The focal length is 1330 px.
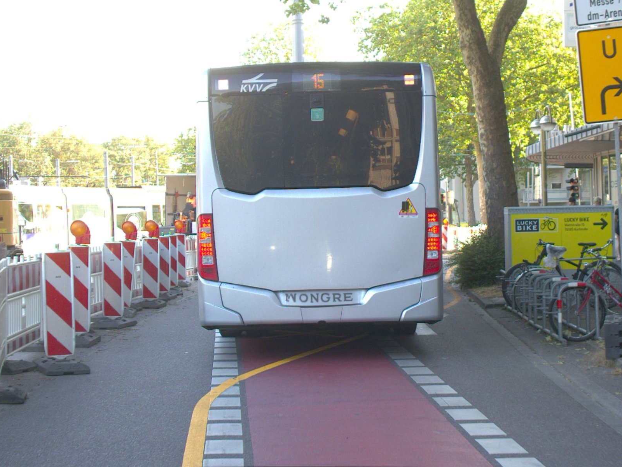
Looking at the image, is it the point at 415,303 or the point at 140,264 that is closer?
the point at 415,303

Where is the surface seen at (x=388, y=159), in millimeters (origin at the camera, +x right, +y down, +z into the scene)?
(759, -723, 13092)

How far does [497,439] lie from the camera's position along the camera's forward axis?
9061mm

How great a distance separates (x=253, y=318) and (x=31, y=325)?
2.52 metres

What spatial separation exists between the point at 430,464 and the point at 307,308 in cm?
504

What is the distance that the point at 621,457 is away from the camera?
8343 mm

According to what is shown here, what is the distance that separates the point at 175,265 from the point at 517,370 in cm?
1257

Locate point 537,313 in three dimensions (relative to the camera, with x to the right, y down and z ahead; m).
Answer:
(3.15, 1.09, 18.55)

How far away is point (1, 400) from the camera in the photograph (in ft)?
35.2

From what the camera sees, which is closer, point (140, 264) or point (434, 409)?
point (434, 409)

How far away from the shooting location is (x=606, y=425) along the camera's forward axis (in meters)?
9.62

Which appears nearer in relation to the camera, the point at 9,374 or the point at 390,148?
the point at 9,374

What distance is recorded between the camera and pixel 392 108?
516 inches

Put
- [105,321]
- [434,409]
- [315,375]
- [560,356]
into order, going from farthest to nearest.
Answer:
[105,321], [560,356], [315,375], [434,409]

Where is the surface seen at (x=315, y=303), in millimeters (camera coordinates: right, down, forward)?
(48, 682, 13072)

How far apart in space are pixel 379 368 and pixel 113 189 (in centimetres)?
5037

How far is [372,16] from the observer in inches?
2553

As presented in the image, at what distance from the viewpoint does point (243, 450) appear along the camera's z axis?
28.3 feet

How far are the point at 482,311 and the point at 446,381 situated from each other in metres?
8.74

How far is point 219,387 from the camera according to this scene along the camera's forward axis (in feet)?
38.5

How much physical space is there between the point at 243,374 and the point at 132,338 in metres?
4.26

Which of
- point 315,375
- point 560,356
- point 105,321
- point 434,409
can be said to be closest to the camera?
point 434,409

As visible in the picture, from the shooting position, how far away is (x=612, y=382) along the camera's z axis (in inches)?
486
